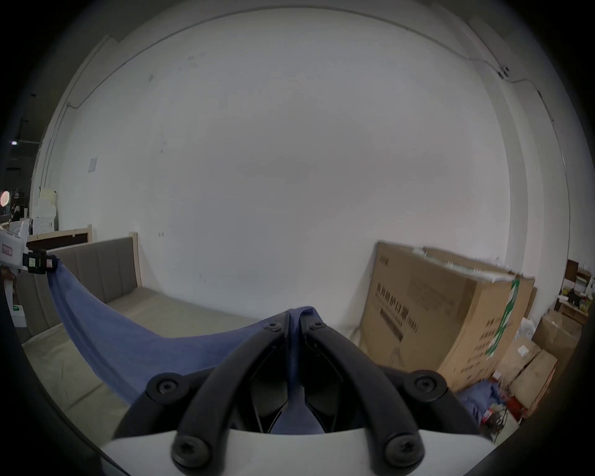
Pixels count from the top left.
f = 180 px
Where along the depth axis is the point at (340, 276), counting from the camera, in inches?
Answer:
33.8 in, roughly.
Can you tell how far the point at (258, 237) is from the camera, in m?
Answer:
It's roughly 0.860 m from the lens.
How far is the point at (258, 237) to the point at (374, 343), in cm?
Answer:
Best guess: 73.3 cm.
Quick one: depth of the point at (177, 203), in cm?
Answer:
86.9 cm, roughly.
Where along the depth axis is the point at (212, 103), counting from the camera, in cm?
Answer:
That's 79.5 cm.
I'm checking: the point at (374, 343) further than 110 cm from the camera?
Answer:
No.
